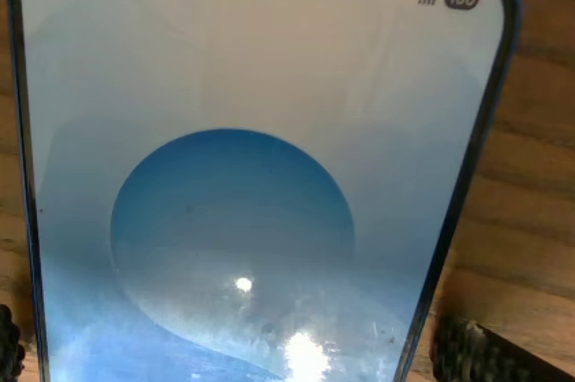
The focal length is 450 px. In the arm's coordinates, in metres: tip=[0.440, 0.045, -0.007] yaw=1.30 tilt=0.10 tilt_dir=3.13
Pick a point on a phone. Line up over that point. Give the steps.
Phone: pixel (260, 78)
Going straight down, the gripper lands at: (227, 344)
Offset right in the image ~ 0.005 m
Offset up in the image ~ 0.056 m
Image right, in the arm's axes = (cos(yaw), sin(yaw)) = (cos(1.30), sin(1.30)) = (0.267, 0.964)
Image up, in the arm's axes = (-sin(yaw), cos(yaw)) = (-0.964, 0.267)
Move = offset right * image right + offset up * image up = 0.005 * (0.267, 0.964) + 0.056 * (-0.964, 0.267) = (-0.053, 0.020) m
New position = tip + move = (0.440, 0.045) + (-0.053, 0.020) = (0.387, 0.065) m
Length of the move = sqrt((-0.053)**2 + 0.020**2) = 0.057 m
Lined up already (within 0.02 m)? 0.057 >= 0.02, so no
